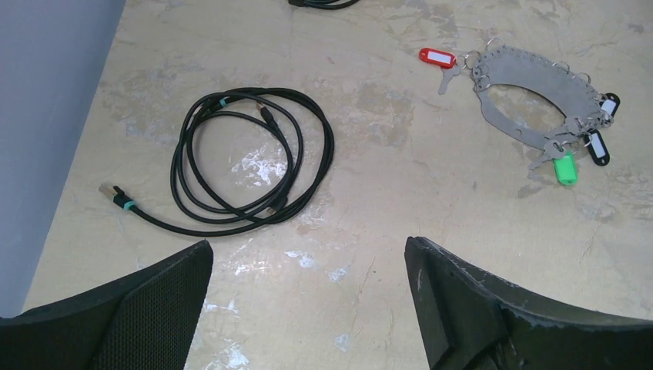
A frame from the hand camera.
Question: After rotating the frame by 180°, which direction from the red-tagged key near <436, 57>, left or right, would you look to find the green-tagged key near <565, 165>?
Answer: left

Question: To tow the green-tagged key near <565, 165> over to the red-tagged key near <436, 57>, which way should the robot drag it, right or left?
Answer: left

Question: If rows were numbered upward starting from the bottom edge, which of the red-tagged key near <436, 57> or the green-tagged key near <565, 165> would be in a lower-numbered row?
Answer: the green-tagged key

